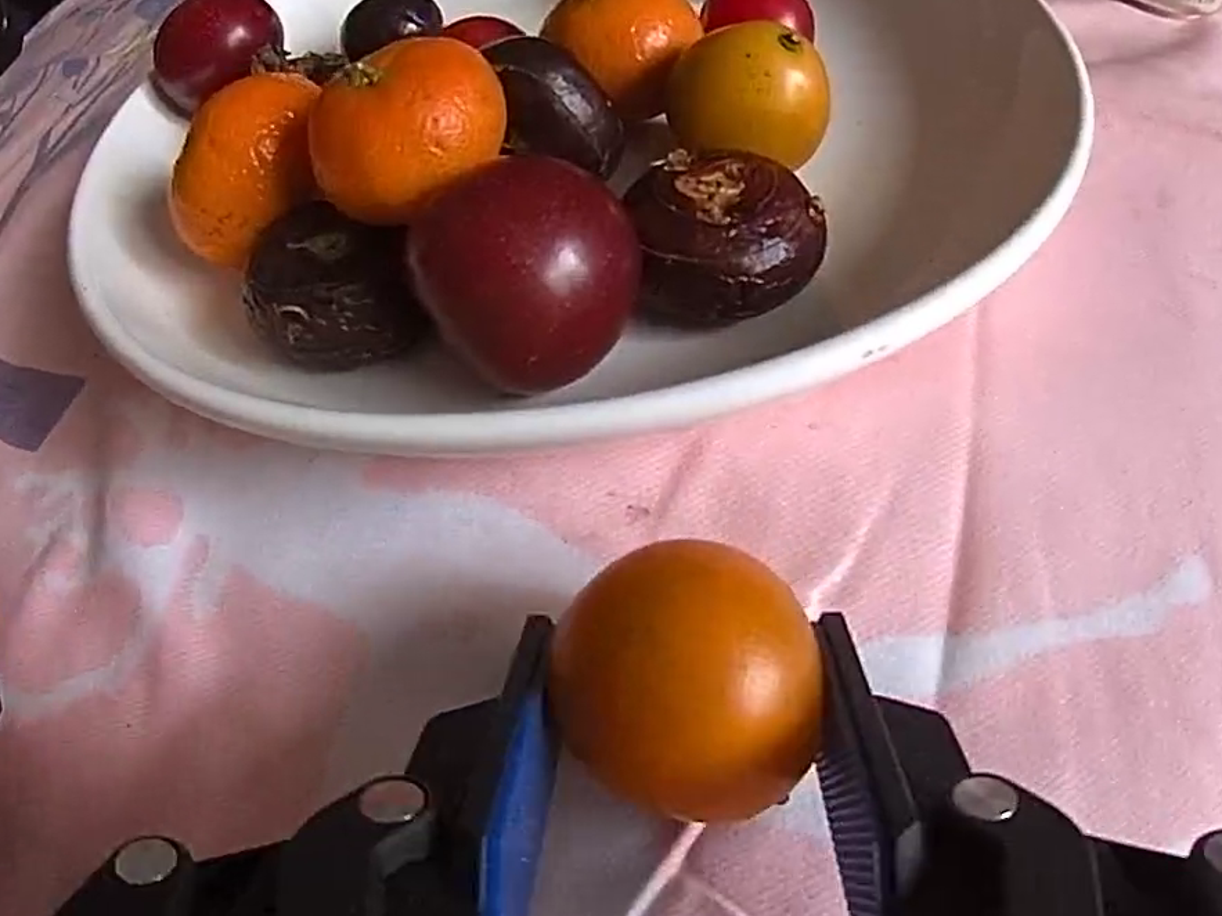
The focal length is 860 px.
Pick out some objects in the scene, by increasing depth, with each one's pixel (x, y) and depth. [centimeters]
- red cherry: [527, 267]; 12.9 cm
- dark red plum: [555, 108]; 16.2 cm

